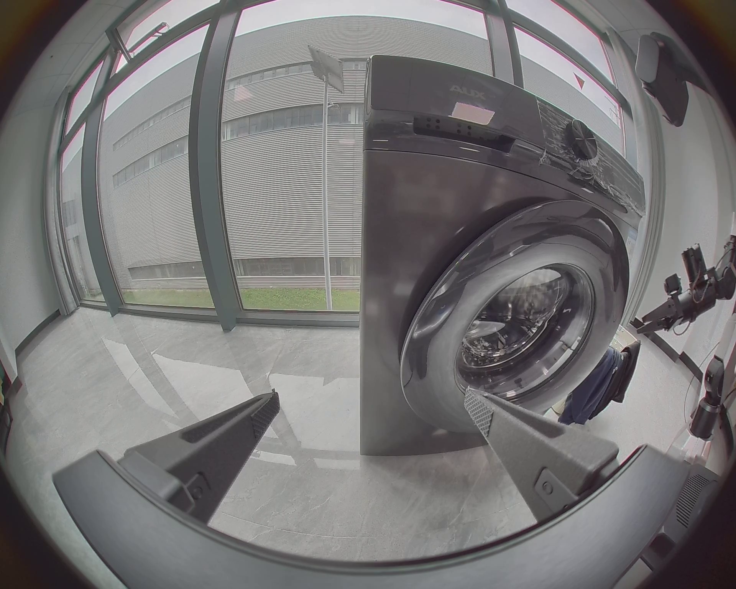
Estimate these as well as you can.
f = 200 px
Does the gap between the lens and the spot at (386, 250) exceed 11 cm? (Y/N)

Y

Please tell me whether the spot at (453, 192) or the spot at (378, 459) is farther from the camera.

The spot at (378, 459)

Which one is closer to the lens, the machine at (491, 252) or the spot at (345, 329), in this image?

The machine at (491, 252)

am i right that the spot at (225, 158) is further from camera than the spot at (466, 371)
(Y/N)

Y

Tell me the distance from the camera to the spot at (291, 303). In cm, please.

About 113.2 cm

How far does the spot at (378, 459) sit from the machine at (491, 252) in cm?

About 62.8 cm

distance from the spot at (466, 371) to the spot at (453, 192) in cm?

About 36.6 cm

